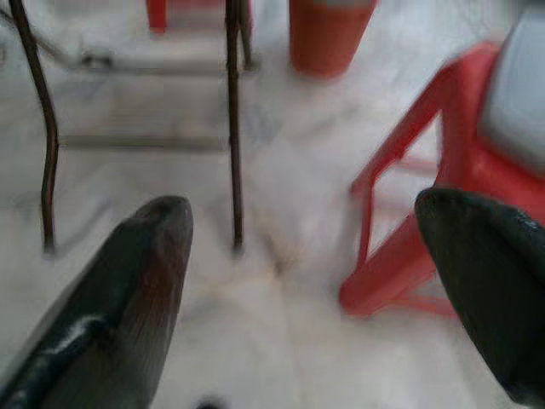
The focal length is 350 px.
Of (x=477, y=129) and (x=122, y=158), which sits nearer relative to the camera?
(x=477, y=129)

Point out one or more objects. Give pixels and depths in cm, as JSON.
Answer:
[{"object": "orange round container", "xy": [330, 33], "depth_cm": 88.7}]

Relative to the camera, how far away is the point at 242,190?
2.829 feet

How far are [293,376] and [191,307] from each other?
10.15 inches

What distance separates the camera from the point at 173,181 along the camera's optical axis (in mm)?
857

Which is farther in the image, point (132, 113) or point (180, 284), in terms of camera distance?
point (132, 113)

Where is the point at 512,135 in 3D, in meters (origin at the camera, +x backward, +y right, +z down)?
(-0.327, 0.239, -0.058)

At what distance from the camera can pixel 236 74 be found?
2.208 ft

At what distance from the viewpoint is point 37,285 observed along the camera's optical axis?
76.5cm

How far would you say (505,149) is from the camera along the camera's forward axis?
1.086 feet

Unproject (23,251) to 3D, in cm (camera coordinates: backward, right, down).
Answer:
(-78.8, -54.9, 13.0)

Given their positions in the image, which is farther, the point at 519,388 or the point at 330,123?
the point at 330,123

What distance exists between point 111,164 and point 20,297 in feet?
1.18

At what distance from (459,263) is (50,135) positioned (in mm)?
828

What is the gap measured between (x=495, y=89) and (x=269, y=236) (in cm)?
55.3

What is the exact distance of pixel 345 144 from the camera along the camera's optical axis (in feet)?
3.07

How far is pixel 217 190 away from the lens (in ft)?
2.80

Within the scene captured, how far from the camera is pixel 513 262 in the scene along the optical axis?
6.5cm
